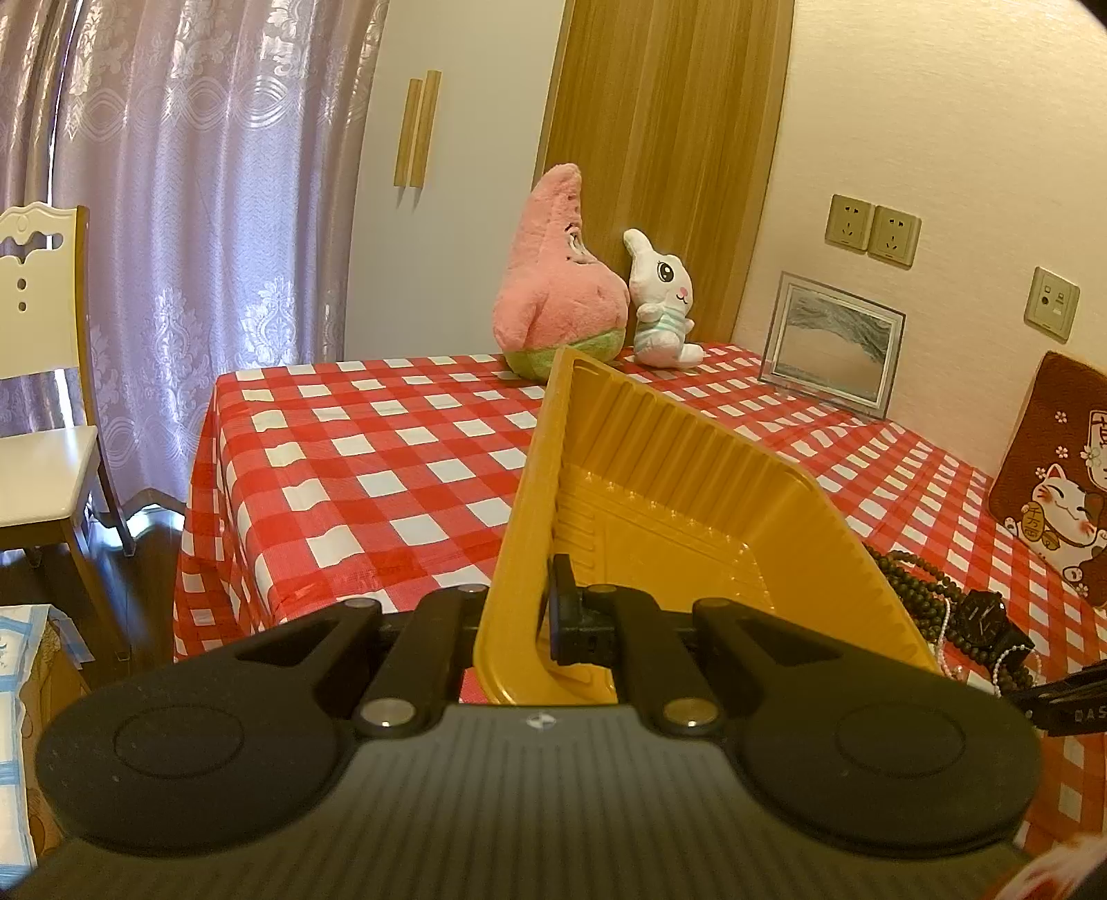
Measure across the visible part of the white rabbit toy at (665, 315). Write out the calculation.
True span: about 15.5 cm
Edges: (659, 253), (670, 367)
Span in the image = sqrt((670 - 659)^2 + (367 - 253)^2) = 115 px
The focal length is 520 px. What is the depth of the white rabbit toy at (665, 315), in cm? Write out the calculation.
Depth = focal length * true span / span in the image = 520 * 15.5 / 115 = 70.1 cm
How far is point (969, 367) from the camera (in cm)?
58.3
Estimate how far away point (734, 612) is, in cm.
9.0
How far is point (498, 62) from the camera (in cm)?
59.2
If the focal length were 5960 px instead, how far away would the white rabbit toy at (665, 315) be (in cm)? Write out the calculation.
Depth = focal length * true span / span in the image = 5960 * 15.5 / 115 = 803.3 cm
